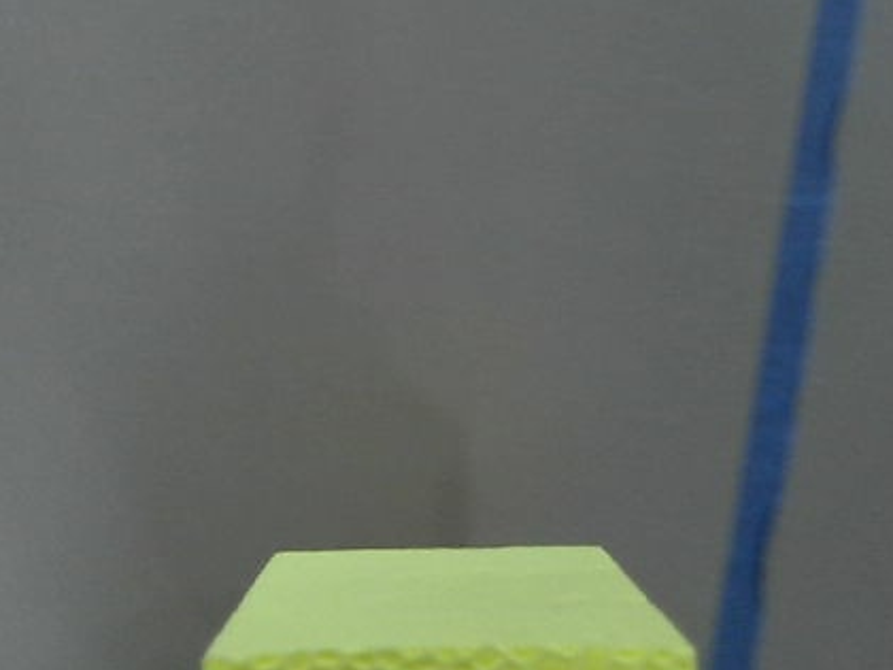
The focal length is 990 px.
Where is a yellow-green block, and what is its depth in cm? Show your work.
Location: (449, 666)
Opposite edges: (205, 654), (696, 654)
Span in the image = 696 - 205 = 491 px
True span ≈ 6.3 cm
Depth = focal length * true span / span in the image = 990 * 6.3 / 491 = 12.7 cm
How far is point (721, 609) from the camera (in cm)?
22.0
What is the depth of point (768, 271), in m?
0.23
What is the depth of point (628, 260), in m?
0.23
